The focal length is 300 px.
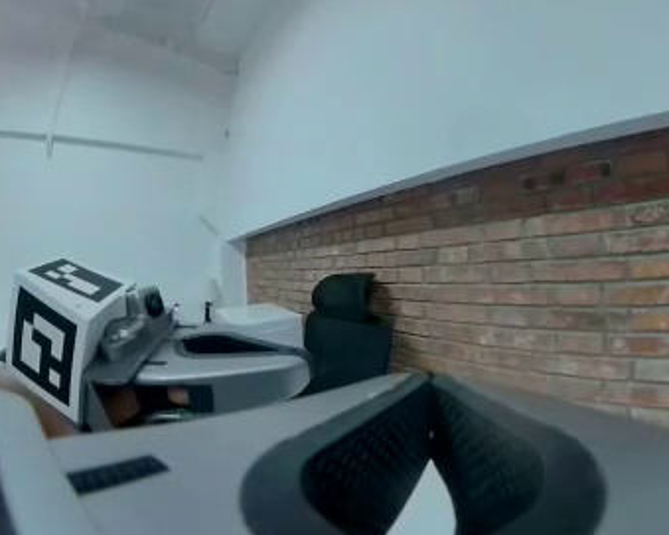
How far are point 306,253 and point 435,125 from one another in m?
1.048

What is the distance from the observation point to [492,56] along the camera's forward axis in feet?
1.721

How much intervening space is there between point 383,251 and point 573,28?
35.41 inches

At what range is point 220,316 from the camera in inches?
55.92

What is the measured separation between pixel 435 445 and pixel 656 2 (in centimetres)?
76.1

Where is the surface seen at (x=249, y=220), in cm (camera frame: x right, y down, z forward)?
(-52.5, -28.0, 190.8)

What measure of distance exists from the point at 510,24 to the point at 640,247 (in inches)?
23.73

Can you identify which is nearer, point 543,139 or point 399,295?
point 543,139

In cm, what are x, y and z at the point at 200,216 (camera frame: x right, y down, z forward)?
(-107.6, -38.1, 244.2)

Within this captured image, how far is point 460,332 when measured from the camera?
32.11 inches

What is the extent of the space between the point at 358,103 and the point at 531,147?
66.4 centimetres

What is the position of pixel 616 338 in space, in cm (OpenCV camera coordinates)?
(58.1, 17.9, 44.7)

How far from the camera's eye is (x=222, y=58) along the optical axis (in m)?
2.457

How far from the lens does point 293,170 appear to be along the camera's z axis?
4.585 feet

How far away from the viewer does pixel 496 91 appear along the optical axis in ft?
1.733

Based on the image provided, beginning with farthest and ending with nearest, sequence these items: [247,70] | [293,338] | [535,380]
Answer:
[247,70] > [293,338] > [535,380]

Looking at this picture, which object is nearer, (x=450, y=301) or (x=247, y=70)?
(x=450, y=301)

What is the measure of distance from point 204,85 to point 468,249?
8.856ft

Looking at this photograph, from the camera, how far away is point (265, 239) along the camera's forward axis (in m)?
2.149

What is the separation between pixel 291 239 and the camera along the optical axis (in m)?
1.776

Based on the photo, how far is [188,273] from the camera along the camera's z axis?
2.383 m

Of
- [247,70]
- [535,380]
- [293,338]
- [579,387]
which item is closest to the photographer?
[579,387]

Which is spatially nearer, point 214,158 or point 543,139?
point 543,139
